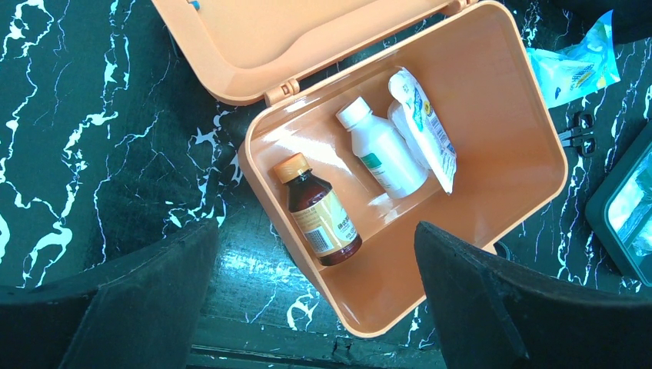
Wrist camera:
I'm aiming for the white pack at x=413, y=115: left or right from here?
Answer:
right
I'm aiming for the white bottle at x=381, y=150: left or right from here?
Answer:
right
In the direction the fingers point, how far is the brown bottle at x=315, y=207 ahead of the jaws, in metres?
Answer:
That'd be 0.082 m.
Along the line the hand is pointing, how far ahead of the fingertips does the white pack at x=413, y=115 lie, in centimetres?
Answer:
About 14.3 cm along the axis.
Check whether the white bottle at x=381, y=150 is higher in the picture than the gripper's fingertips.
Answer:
Yes.
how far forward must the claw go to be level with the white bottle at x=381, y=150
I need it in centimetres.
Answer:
About 13.2 cm along the axis.
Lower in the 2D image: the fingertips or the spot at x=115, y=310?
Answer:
The spot at x=115, y=310 is lower in the 2D image.
